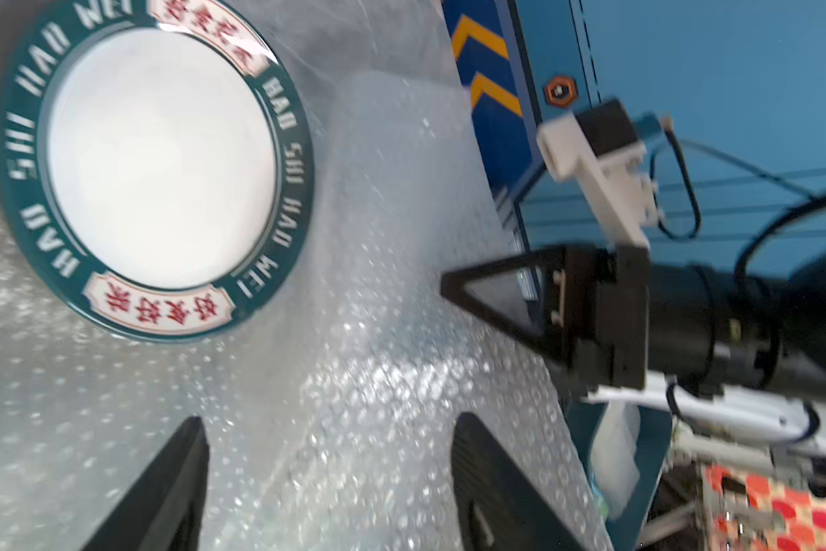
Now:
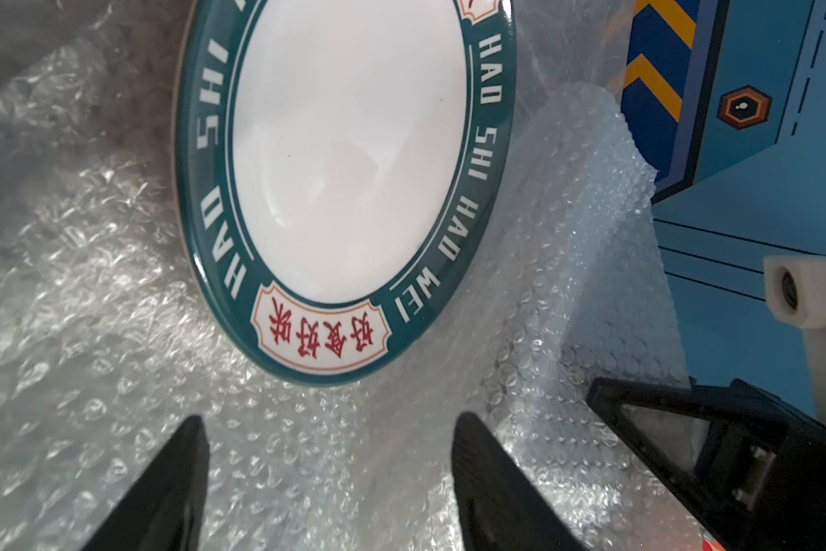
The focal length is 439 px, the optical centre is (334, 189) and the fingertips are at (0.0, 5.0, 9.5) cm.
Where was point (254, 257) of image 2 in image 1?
[85, 253]
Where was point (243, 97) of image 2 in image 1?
[52, 145]
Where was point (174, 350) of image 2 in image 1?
[27, 321]
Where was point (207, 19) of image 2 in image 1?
out of view
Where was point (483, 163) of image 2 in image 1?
[297, 171]
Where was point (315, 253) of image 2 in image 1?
[146, 246]
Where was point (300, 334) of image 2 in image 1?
[139, 308]
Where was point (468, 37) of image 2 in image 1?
[253, 85]
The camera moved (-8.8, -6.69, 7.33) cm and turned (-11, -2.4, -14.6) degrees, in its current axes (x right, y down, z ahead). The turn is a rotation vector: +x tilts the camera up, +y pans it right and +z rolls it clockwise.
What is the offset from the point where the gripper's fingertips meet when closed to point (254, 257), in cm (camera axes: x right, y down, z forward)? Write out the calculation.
In image 1: (85, 253)
Lens distortion: small
With the camera's turn undone = (85, 253) rotated by (11, 2.4, 14.6) degrees = (110, 107)
Shift in y = 107 − 257 = -150 px
Pixels from centre = 107 − 189 = -82 px
Depth = (focal length × move down − pixels from centre × move ahead) / shift = (439 × (-6.69) − (-82) × 7.33) / (-150) = (-2936.91 − (-601.06)) / (-150) = -2335.85 / (-150) = 15.6 cm
Right of the camera ≈ -2.8 cm
Down from the camera ≈ 2.2 cm
From the fingertips = (right, down, depth) − fingertips = (-2.8, 2.2, 15.6) − (0.0, 5.0, 9.5) = (-2.8, -2.8, 6.1) cm
Would closing now pinch that exact spot? no
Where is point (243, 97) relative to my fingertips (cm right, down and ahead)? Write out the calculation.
In image 1: (52, 145)
Lens distortion: small
With the camera's turn undone = (52, 145) rotated by (11, 2.4, 14.6) degrees = (94, -11)
Shift in x = 94 − 243 = -149 px
Pixels from centre = 94 − 334 = -240 px
Depth = (focal length × move right − pixels from centre × move ahead) / shift = (439 × (-8.8) − (-240) × 7.33) / (-149) = (-3863.2 − (-1759.2)) / (-149) = -2104 / (-149) = 14.1 cm
Right of the camera ≈ -2.9 cm
Down from the camera ≈ -2.8 cm
From the fingertips = (right, down, depth) − fingertips = (-2.9, -2.8, 14.1) − (0.0, 5.0, 9.5) = (-2.9, -7.8, 4.6) cm
Would closing now pinch that exact spot? no
